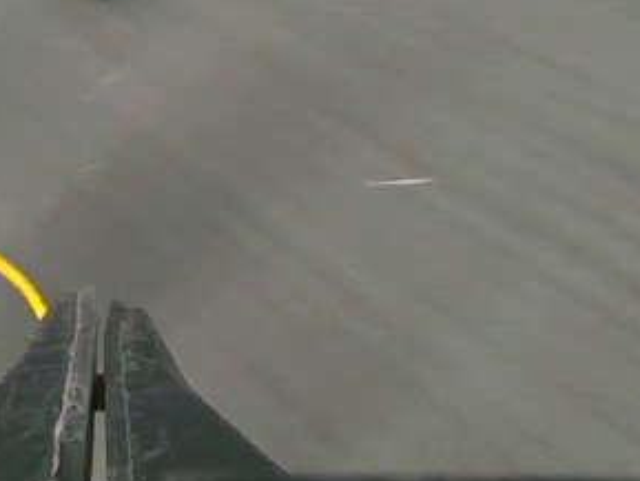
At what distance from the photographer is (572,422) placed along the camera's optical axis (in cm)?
34.4

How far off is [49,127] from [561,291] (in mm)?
281

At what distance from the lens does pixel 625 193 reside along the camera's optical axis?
0.397 meters

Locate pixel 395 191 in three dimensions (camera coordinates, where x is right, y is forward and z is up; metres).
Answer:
(0.030, 0.424, 0.021)

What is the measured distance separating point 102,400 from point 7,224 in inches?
15.55

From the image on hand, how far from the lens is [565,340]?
36.3 centimetres

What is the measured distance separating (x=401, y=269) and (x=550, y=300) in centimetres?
5.7

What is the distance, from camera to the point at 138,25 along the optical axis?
0.547m

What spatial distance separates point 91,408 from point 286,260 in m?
0.317

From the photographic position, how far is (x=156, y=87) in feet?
1.669

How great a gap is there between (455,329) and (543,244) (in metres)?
0.049

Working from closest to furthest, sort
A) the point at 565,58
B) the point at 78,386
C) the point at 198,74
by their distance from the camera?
1. the point at 78,386
2. the point at 565,58
3. the point at 198,74

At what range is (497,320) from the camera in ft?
1.228

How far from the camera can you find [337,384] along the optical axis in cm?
37.2

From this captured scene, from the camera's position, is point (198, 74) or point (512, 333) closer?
point (512, 333)

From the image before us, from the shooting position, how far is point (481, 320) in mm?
375

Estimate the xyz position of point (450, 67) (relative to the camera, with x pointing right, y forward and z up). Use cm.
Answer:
(5.8, 46.3, 8.0)

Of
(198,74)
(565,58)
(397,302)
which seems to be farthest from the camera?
(198,74)

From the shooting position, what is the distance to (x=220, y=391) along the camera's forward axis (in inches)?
15.05

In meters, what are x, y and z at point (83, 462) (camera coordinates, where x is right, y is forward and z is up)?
(-0.023, 0.090, -0.021)

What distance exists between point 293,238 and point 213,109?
101mm

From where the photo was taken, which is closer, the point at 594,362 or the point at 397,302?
the point at 594,362

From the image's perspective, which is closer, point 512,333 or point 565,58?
point 512,333
